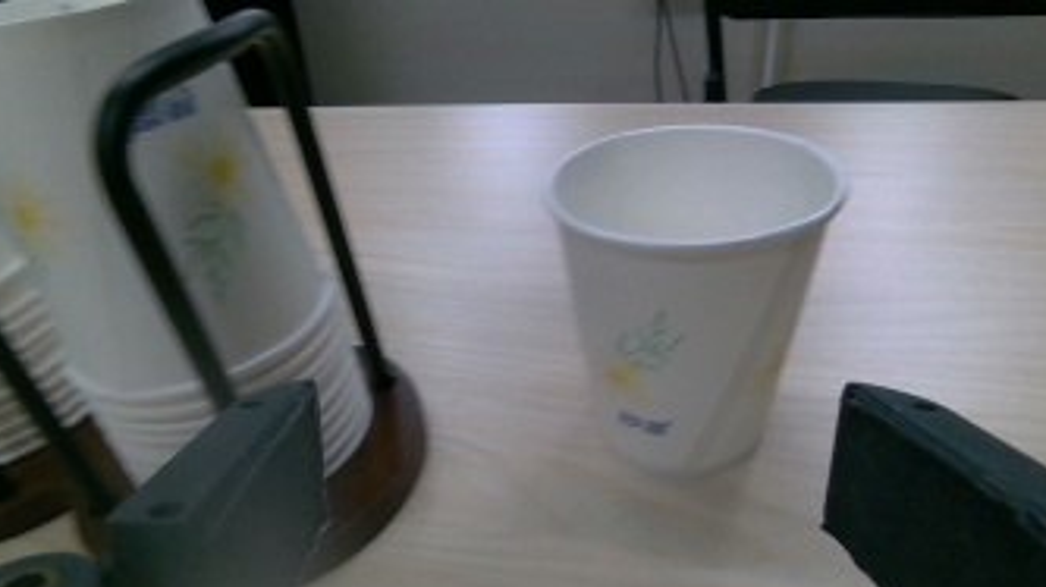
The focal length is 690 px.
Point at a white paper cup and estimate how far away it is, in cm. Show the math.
Pixel: (692, 208)
Opposite edges: (608, 441), (719, 128)
Apparent size = √((719 − 608)² + (441 − 128)²) = 332 px
True size ≈ 9.5 cm
Distance = focal length × true size / apparent size = 690 × 9.5 / 332 = 19.7 cm
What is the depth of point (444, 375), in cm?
25.0
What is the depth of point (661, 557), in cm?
17.7
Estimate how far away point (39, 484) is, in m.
0.210
